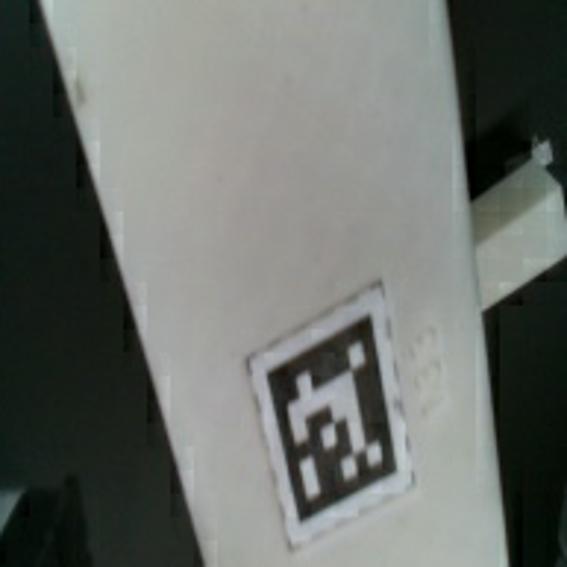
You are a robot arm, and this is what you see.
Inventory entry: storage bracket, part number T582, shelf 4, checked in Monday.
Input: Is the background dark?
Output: Yes, the background is mostly very dark.
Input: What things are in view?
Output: A large off-white panel-like piece, a square black-and-white marker, and a pale piece sticking out at the right, against a dark background.
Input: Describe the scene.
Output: A large, smooth off-white surface runs from top to bottom through the middle of the photo, with dark areas on both sides. A black-and-white square-patterned marker is stuck on its lower part, with faint raised marks beside it. A pale, blocky piece sticks out from behind its right edge.
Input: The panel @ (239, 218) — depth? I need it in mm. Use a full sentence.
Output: The depth of the panel @ (239, 218) is 78mm.
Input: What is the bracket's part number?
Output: T582
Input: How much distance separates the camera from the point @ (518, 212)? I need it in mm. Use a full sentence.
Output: Looking through the camera, the point @ (518, 212) is about 223mm away.
